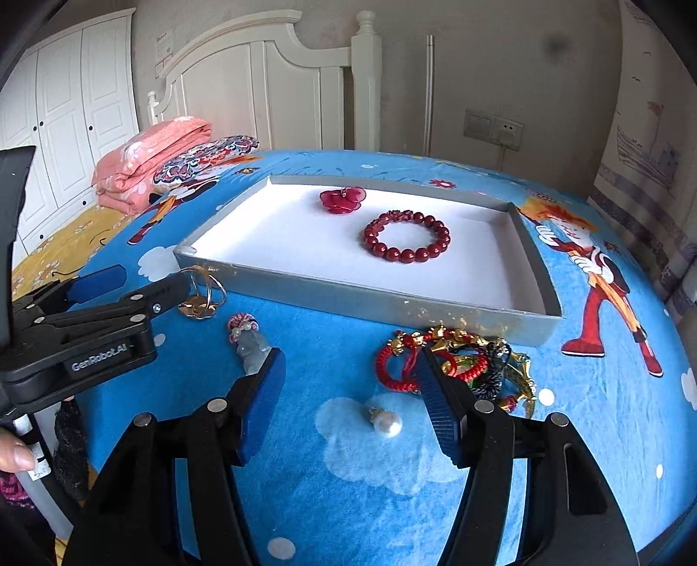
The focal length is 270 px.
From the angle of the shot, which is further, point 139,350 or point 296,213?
point 296,213

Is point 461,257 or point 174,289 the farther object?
point 461,257

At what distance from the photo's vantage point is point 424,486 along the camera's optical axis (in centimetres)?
9.7

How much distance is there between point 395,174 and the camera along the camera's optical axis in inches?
14.95

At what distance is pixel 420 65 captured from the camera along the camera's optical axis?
1.835 ft

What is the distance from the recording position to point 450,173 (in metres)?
0.395

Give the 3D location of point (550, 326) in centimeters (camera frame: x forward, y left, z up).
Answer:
(13.2, -12.4, -2.4)

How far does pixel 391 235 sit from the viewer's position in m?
0.242

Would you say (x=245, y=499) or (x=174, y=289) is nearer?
(x=245, y=499)

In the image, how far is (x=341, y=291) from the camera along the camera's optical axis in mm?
159

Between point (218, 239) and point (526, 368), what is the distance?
27.4 centimetres

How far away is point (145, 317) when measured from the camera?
9.2 cm

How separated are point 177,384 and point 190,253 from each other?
0.332 feet

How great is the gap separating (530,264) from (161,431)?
25.2 centimetres

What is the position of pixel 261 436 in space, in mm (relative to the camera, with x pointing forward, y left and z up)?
(76, 30, -50)

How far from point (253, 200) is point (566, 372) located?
13.18 inches

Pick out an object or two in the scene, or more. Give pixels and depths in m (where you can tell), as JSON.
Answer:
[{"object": "wardrobe", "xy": [74, 113]}, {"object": "white tray", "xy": [529, 270], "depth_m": 0.186}, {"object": "pearl", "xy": [387, 425], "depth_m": 0.114}]

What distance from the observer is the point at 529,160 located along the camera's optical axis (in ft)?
1.927
